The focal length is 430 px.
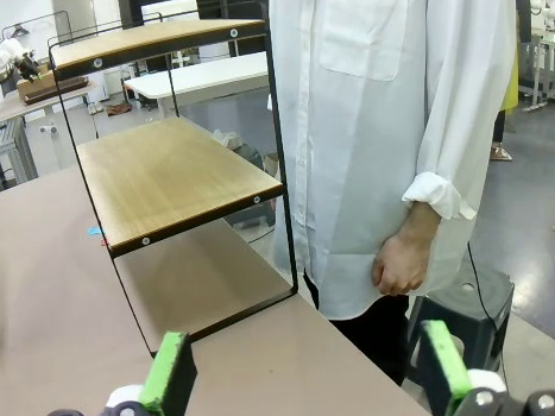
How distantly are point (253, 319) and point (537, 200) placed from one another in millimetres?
2330

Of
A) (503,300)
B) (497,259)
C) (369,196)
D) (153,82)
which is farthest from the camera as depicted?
(153,82)

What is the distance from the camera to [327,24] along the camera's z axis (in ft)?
1.885

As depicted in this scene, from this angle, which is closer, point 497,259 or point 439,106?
point 439,106

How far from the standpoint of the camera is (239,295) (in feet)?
1.867

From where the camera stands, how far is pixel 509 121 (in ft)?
11.260

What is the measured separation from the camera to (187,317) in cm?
53.7

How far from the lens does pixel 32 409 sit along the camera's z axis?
1.341 ft

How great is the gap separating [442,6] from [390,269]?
1.279ft

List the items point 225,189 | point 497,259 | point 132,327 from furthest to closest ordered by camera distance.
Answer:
point 497,259, point 132,327, point 225,189

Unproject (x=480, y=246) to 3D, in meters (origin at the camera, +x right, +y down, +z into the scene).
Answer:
(0.992, 0.187, 1.924)

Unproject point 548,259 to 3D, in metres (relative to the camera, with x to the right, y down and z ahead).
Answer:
(1.296, 0.245, 1.754)

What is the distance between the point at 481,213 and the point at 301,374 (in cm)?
207.8

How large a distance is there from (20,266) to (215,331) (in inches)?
16.83

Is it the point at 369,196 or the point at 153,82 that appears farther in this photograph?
the point at 153,82

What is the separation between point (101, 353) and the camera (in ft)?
1.600

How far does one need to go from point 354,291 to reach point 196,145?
1.225 ft

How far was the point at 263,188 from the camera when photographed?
1.573ft

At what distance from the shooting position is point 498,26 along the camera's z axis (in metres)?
0.467

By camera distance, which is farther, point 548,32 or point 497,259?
point 548,32

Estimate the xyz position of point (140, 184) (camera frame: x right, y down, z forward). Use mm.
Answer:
(-173, -29, 521)

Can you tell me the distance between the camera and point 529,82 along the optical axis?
12.903 ft

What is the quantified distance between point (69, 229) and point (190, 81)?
4.365 feet
